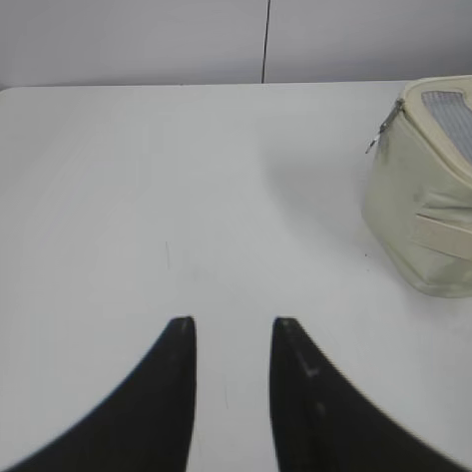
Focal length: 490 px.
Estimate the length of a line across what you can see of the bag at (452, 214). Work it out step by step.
Real size ≈ 19.4 cm
Edges: (452, 77), (452, 296)
Size in the image = 296 − 77 = 219 px
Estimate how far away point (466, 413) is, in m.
0.369
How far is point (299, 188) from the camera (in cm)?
54.8
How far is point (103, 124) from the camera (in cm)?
63.1
